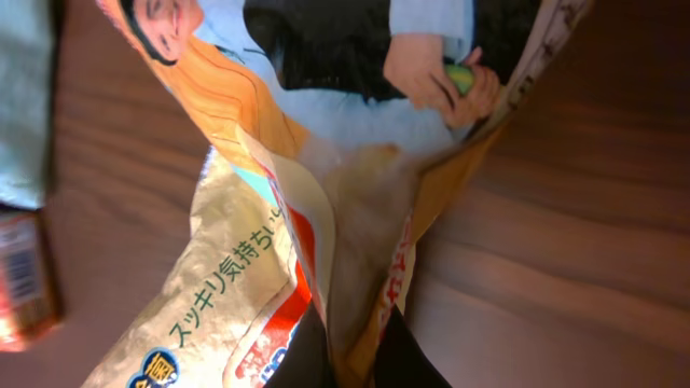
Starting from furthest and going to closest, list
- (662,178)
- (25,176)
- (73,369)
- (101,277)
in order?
1. (73,369)
2. (101,277)
3. (25,176)
4. (662,178)

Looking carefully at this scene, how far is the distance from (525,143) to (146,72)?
0.566 ft

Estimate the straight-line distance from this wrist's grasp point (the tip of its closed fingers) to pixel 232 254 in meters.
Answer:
0.06

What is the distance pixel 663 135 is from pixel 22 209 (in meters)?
0.30

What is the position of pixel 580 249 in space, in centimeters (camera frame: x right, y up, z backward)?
(9.5, -2.3, -13.8)

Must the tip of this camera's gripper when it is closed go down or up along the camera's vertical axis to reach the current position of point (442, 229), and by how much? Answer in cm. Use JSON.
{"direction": "up", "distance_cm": 1.9}

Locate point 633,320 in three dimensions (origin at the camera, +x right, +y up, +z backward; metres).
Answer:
(0.117, -0.051, -0.139)

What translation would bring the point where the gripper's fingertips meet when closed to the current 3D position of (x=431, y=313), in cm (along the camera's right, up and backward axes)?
(4.1, -2.0, -6.2)

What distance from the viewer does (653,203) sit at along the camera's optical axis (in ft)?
0.42

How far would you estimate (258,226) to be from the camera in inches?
5.44

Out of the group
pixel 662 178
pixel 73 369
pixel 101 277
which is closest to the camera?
pixel 662 178

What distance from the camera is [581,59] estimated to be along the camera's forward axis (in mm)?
126

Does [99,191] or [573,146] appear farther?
[99,191]

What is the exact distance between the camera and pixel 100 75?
172mm

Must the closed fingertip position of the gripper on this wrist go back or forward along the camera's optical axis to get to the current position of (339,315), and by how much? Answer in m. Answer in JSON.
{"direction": "back", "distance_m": 0.038}

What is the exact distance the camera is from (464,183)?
144 mm

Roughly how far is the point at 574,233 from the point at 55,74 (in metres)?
0.25

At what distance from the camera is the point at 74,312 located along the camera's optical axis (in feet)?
0.68

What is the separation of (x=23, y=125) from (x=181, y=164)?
0.08m

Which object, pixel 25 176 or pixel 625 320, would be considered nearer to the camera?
pixel 625 320

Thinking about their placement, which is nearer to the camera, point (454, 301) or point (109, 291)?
point (454, 301)

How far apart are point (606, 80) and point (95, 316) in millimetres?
278

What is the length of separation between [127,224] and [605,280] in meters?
0.23

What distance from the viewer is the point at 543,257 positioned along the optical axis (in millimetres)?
142

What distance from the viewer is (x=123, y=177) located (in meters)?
0.18

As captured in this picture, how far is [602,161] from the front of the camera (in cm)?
13.0

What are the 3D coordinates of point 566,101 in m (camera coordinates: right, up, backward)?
(0.084, 0.034, -0.130)
